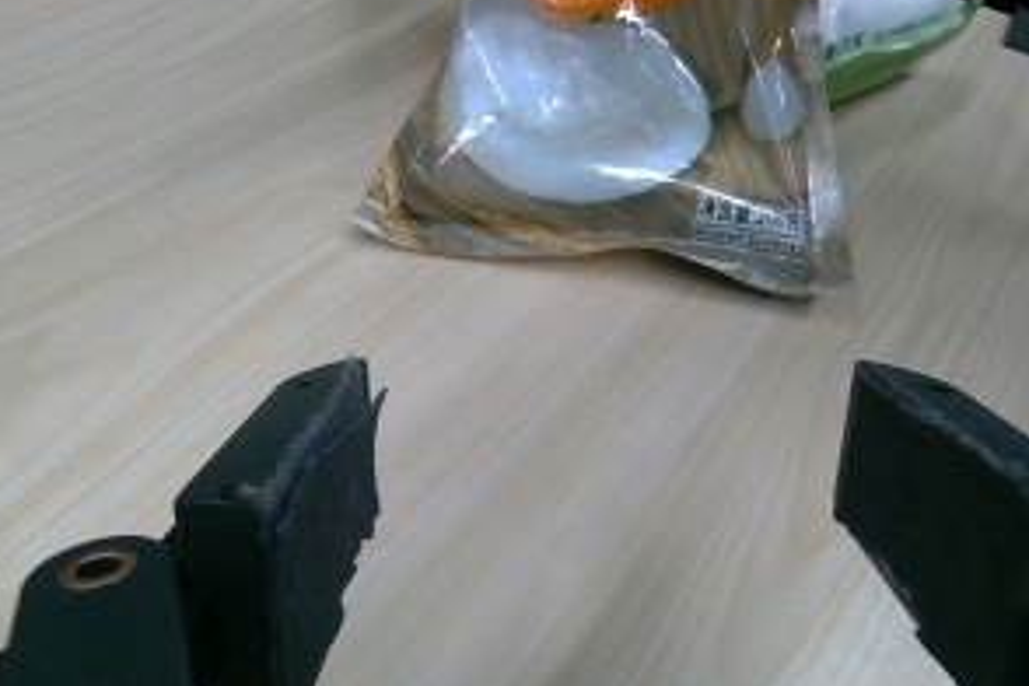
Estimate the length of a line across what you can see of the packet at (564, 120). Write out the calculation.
Actual size ~ 13.2 cm
Opposite edges: (407, 120), (827, 120)
Size in pixels = 827 - 407 = 420 px
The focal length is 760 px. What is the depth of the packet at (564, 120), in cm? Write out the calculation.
Distance = focal length * actual size / size in pixels = 760 * 13.2 / 420 = 23.9 cm
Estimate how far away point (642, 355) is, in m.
0.213
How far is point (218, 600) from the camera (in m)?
0.069
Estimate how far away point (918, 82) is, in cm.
33.0
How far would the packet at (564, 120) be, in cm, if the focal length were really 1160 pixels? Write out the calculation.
Distance = focal length * actual size / size in pixels = 1160 * 13.2 / 420 = 36.5 cm
